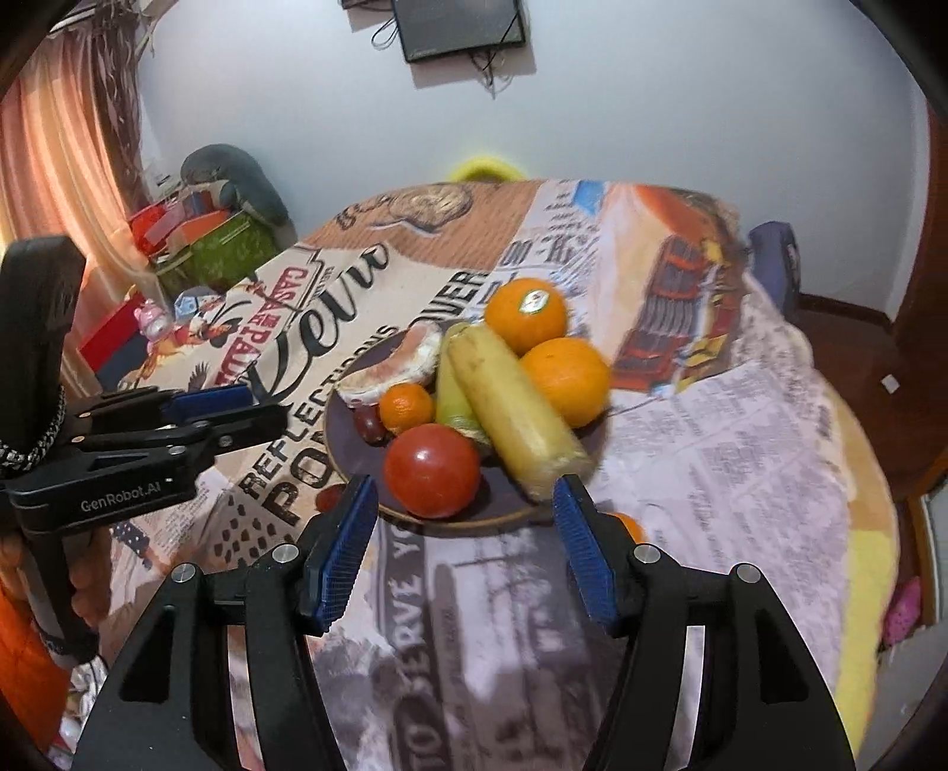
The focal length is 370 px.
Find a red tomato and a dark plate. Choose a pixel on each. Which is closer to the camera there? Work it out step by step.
Red tomato: at (432, 470), depth ≈ 16.9 cm
Dark plate: at (350, 439), depth ≈ 23.6 cm
Compare the depths: 16.9 < 23.6
Answer: red tomato
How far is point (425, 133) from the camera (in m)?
1.065
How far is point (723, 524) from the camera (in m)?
0.165
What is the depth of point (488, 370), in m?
0.198
